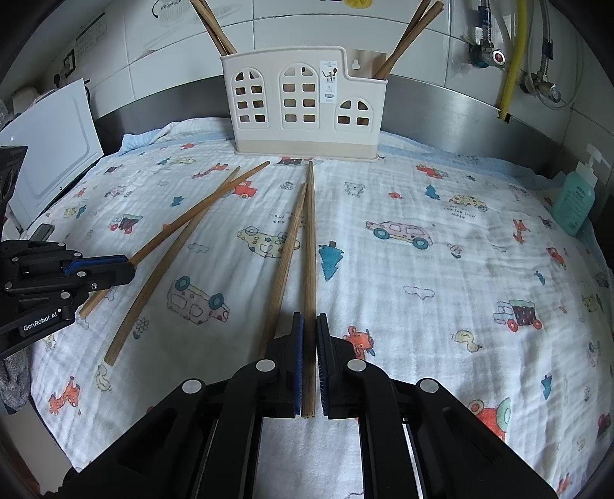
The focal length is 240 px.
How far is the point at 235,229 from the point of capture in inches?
7.24

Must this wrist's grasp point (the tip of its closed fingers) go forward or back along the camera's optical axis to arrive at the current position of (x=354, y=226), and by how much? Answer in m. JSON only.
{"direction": "forward", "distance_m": 0.056}

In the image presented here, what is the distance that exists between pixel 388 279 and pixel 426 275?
1.20 inches

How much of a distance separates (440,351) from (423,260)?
71mm

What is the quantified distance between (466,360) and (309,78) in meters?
0.284

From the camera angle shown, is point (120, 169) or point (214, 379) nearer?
point (214, 379)

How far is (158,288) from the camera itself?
145 millimetres

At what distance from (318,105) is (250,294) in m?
0.216

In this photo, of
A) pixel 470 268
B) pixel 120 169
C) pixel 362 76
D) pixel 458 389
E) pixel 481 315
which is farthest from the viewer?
pixel 120 169

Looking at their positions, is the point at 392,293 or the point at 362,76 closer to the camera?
the point at 392,293

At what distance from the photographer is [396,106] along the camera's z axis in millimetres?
302

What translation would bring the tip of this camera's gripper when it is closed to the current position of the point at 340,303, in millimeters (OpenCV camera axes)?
(19, -12, 9)

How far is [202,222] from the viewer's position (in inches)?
7.55

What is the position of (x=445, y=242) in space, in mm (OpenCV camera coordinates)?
(116, -16, 173)

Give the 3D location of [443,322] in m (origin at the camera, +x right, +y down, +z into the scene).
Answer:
(0.085, 0.038, 0.126)

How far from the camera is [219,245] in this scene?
172mm

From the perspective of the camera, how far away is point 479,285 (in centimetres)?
14.2

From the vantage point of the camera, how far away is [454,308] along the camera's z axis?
0.433 feet

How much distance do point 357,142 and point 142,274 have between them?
0.862 feet

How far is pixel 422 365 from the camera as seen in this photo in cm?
11.0

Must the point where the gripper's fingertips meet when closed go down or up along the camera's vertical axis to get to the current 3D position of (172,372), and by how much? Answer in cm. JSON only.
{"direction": "down", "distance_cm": 2.6}

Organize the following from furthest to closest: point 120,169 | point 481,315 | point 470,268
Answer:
point 120,169
point 470,268
point 481,315

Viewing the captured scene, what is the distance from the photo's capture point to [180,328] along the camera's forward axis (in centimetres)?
12.6

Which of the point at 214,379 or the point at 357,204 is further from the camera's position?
the point at 357,204

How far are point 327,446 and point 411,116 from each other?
42.6 centimetres

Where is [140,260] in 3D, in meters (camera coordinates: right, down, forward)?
(-0.139, -0.001, 0.162)

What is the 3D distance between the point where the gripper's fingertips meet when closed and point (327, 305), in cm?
1.7
